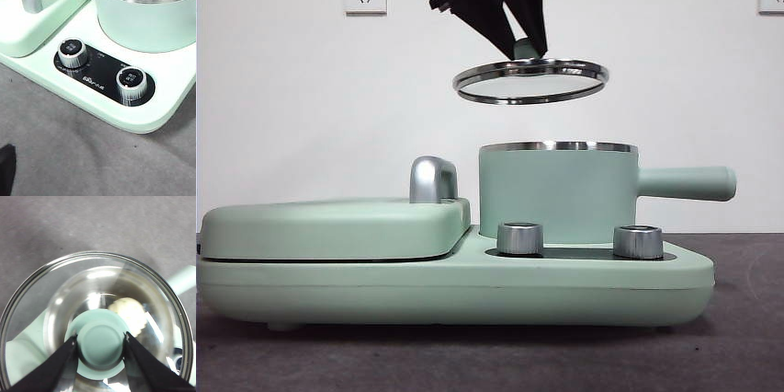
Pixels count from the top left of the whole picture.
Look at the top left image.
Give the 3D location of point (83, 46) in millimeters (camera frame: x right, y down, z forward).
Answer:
(-17, -60, 416)

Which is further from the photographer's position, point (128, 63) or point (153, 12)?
point (128, 63)

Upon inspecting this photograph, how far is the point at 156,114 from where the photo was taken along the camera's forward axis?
1.228 feet

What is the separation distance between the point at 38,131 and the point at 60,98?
5.2 centimetres

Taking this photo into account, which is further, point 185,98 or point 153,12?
point 185,98

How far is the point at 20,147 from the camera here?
436mm

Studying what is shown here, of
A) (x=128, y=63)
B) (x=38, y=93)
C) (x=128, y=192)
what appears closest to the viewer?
(x=128, y=192)

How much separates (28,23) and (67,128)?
0.443 feet

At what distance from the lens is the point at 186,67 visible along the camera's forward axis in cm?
40.2

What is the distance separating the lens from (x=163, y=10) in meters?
0.361

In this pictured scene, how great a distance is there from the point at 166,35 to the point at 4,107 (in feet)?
0.749

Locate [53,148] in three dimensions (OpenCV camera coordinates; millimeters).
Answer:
(-52, 59, 429)

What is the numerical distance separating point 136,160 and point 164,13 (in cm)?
16.7

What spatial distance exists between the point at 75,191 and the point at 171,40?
19.8 cm

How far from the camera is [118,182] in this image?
1.298ft

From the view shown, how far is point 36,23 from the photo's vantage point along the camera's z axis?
16.95 inches

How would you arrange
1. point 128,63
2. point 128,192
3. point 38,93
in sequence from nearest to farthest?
point 128,192, point 128,63, point 38,93

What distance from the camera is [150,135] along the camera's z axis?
1.379 ft

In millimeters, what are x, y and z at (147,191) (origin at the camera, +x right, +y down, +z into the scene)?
(53, 99, 386)

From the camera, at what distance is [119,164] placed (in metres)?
0.407

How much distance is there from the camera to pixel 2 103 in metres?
0.475

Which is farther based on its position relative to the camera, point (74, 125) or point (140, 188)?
point (74, 125)

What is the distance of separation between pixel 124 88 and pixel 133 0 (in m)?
0.093
